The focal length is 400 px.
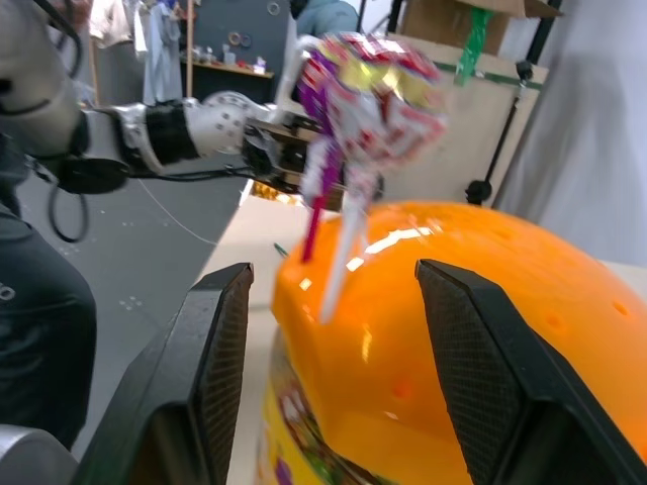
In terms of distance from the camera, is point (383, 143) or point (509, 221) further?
point (509, 221)

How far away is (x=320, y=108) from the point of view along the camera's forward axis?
121 mm

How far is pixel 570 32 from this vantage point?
109.9 centimetres

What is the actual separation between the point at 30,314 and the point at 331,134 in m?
0.66

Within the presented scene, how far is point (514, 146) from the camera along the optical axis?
103.9 centimetres

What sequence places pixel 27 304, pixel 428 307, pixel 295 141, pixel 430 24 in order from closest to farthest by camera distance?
pixel 428 307 < pixel 295 141 < pixel 27 304 < pixel 430 24

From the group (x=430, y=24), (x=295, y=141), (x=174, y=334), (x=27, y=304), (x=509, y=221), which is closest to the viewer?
(x=174, y=334)

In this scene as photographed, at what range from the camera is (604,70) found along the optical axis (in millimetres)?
971

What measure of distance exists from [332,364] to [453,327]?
1.70 inches

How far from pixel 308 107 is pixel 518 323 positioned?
0.290 feet

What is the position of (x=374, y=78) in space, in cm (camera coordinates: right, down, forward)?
(1.7, -4.8, 11.7)

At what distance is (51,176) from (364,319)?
34.2 cm

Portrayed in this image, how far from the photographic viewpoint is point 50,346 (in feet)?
2.03

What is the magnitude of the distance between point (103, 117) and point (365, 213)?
0.31m

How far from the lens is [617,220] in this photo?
3.069 ft

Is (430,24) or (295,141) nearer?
(295,141)

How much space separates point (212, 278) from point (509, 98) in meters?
1.08

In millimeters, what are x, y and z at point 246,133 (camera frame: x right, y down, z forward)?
(-63, -96, 354)

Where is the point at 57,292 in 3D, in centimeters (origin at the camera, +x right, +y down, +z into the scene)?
(-40.5, 8.0, 61.4)

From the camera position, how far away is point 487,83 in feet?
3.15

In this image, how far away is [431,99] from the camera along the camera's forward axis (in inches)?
4.67

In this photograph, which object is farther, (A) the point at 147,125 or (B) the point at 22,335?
(B) the point at 22,335

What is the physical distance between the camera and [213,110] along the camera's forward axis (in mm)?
356
